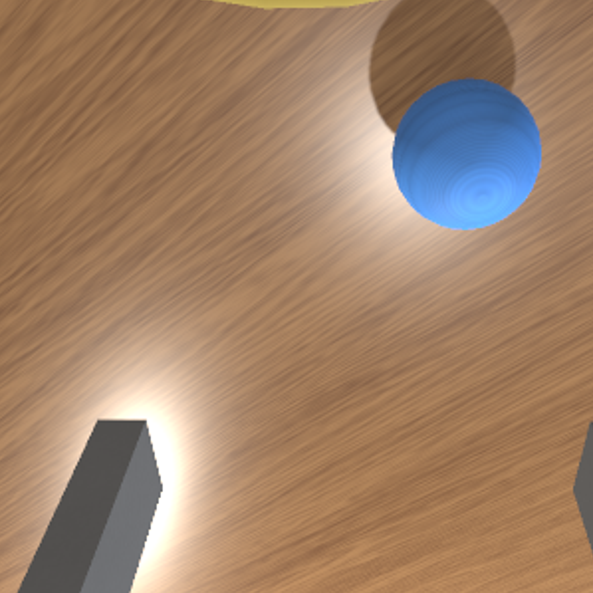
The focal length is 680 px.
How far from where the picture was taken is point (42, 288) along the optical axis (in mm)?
235

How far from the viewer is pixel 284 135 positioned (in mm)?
198

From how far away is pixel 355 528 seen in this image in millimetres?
358

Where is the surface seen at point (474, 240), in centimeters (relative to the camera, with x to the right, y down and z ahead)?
(6.1, -1.9, 22.7)

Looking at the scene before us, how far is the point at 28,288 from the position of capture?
0.772 ft

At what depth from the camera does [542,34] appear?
17.8 centimetres

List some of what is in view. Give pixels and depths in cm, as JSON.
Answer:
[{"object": "ball", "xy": [467, 153], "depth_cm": 16.2}]

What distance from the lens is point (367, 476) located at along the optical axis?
0.325 m

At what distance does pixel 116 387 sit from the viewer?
0.891ft

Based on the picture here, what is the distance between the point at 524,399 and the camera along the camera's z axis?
28.9 centimetres
